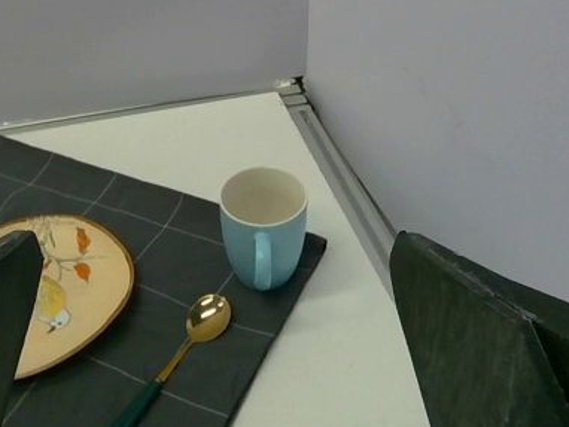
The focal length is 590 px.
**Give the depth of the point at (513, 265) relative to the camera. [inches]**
around 19.8 inches

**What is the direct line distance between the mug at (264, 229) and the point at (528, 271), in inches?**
around 8.3 inches

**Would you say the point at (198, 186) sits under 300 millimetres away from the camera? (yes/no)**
no

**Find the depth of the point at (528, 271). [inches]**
around 19.2 inches

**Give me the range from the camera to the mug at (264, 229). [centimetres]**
around 51.6 centimetres

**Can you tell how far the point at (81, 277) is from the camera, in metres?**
around 0.581 metres

